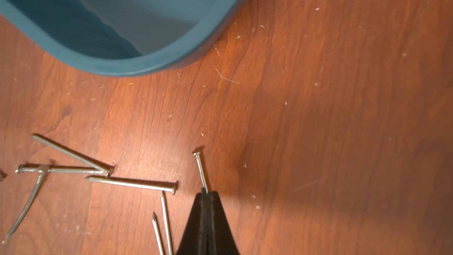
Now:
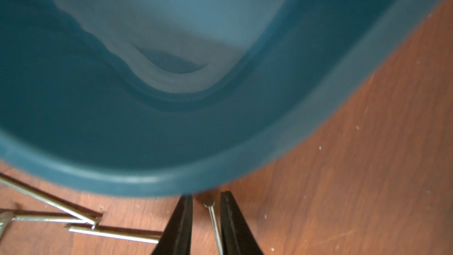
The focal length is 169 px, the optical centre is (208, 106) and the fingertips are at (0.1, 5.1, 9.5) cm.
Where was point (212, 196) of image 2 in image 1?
[200, 147]
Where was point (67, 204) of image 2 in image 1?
[88, 158]
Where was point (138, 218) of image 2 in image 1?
[141, 169]
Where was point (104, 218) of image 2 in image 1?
[115, 170]
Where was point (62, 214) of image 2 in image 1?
[84, 167]
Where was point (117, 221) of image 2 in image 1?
[125, 173]
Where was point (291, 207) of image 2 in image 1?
[266, 157]
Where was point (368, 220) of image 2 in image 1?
[337, 168]
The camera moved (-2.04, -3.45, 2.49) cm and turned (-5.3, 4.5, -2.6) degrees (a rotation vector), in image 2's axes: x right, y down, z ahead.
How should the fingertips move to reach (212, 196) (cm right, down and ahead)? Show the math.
In image 1: (200, 147)
Lens distortion: small
Corrected for the turn = (200, 147) rotated by (5.3, -4.5, 2.6) degrees = (185, 130)
Parallax in y = 130 - 196 = -66 px
Pixels from centre = 130 - 106 = 24 px
Depth = (focal length * move down - pixels from centre * move ahead) / parallax = (169 * (-3.45) - 24 * 2.49) / (-66) = (-583.05 - 59.76) / (-66) = -642.81 / (-66) = 9.7 cm
Right of the camera ~ 0.3 cm
Down from the camera ~ 4.8 cm
From the fingertips = (right, down, depth) - fingertips = (0.3, 4.8, 9.7) - (0.1, 5.1, 9.5) = (0.2, -0.3, 0.2) cm
Is that point where the fingertips would close? yes
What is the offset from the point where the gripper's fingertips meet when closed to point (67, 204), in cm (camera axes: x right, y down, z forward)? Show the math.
In image 1: (88, 158)
Lens distortion: small
Corrected for the turn = (88, 158) rotated by (5.3, -4.5, 2.6) degrees = (68, 138)
Parallax in y = 138 - 204 = -66 px
Pixels from centre = 138 - 106 = 32 px
Depth = (focal length * move down - pixels from centre * move ahead) / parallax = (169 * (-3.45) - 32 * 2.49) / (-66) = (-583.05 - 79.68) / (-66) = -662.73 / (-66) = 10.0 cm
Right of the camera ~ -8.4 cm
Down from the camera ~ 5.4 cm
From the fingertips = (right, down, depth) - fingertips = (-8.4, 5.4, 10.0) - (0.1, 5.1, 9.5) = (-8.5, 0.3, 0.5) cm
Is that point where the fingertips would close? no
